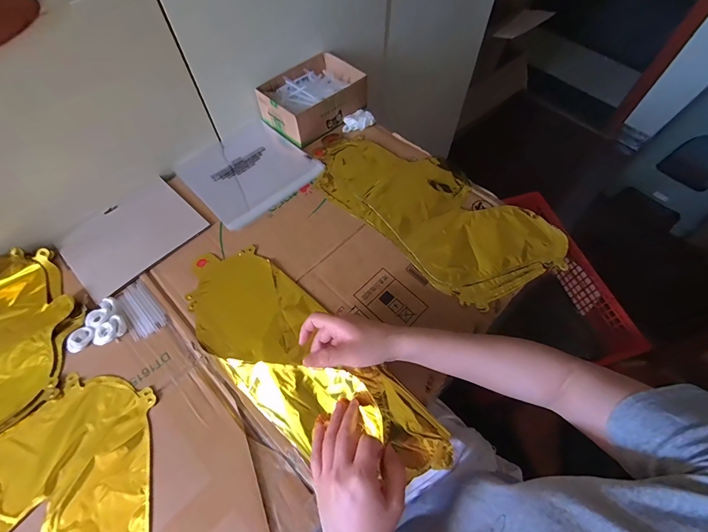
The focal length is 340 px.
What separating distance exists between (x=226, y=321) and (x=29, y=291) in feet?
1.038

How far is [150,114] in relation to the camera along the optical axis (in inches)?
23.89

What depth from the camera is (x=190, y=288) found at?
50.3 cm

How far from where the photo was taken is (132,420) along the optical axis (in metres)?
0.413

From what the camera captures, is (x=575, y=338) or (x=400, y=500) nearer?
(x=400, y=500)

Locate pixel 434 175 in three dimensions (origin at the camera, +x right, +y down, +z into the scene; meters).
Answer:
(0.146, -0.165, 0.614)

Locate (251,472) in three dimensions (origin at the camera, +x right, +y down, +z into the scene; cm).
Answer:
(-12.0, 24.0, 39.3)

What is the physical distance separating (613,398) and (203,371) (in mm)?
470

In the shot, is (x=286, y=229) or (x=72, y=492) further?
(x=286, y=229)

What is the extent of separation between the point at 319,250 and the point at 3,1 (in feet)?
1.490

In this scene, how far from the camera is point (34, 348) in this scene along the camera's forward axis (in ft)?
1.494

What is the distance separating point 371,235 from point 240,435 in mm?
333

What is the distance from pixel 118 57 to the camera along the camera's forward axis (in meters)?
0.557

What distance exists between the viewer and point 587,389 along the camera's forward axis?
349 millimetres

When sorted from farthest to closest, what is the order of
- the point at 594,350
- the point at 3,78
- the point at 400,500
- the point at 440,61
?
1. the point at 440,61
2. the point at 594,350
3. the point at 3,78
4. the point at 400,500

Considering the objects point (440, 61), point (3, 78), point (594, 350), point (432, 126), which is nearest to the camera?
point (3, 78)

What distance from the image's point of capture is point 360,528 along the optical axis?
0.293m

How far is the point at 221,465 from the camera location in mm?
395

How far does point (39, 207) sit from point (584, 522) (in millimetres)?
763

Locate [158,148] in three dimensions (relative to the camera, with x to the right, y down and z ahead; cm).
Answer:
(-36.2, -21.8, 62.6)

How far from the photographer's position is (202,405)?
16.75 inches

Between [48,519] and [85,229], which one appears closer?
[48,519]

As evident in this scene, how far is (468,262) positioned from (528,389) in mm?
205
